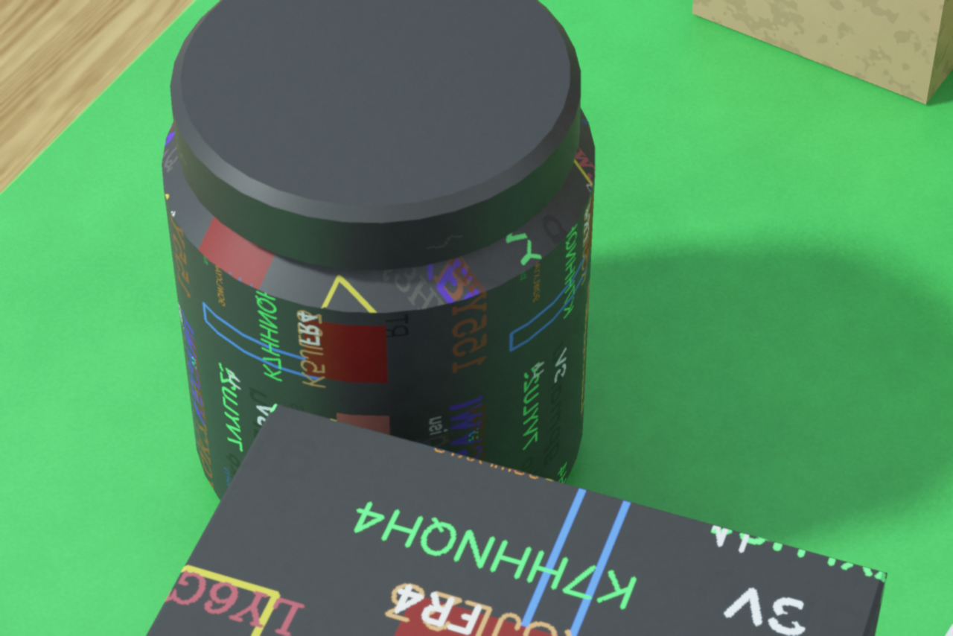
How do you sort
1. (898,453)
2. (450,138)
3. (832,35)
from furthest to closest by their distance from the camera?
1. (832,35)
2. (898,453)
3. (450,138)

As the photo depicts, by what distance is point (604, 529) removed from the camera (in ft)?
1.30

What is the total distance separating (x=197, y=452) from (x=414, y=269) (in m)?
0.09

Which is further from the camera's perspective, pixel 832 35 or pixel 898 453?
pixel 832 35

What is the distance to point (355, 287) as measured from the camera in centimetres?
41.2

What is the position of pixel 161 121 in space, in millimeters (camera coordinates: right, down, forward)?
(-71, -45, 559)

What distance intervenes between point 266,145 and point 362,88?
21mm

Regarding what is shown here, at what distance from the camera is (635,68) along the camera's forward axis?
0.57 m

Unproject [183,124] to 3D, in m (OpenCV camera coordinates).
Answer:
(-0.049, -0.033, 0.416)

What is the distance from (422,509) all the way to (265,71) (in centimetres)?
8.3

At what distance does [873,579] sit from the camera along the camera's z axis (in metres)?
0.39

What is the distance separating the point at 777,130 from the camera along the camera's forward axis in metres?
0.56

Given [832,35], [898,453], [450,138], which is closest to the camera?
[450,138]

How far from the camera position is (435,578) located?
0.39 metres

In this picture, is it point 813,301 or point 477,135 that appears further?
point 813,301

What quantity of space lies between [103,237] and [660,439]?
0.13 metres

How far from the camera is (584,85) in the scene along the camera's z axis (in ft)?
1.86

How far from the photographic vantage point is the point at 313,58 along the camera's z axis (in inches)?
16.79

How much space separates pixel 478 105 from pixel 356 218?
33 millimetres

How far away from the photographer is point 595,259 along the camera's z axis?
52.9 cm

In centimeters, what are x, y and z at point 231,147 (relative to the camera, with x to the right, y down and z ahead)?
(-4.1, -2.8, 41.1)

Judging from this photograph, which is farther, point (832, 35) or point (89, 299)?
point (832, 35)

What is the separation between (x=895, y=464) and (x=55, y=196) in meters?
0.19
